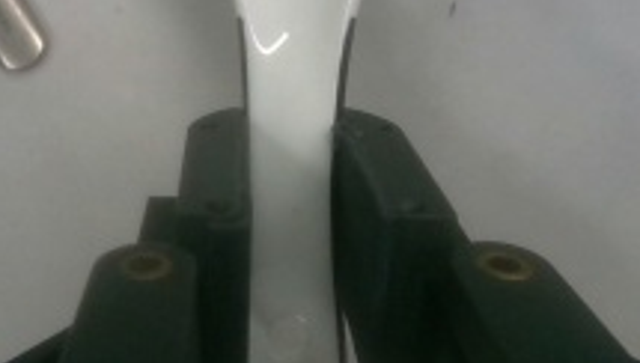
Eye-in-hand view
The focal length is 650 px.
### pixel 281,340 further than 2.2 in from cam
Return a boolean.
True

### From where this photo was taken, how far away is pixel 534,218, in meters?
It's 0.144 m away.

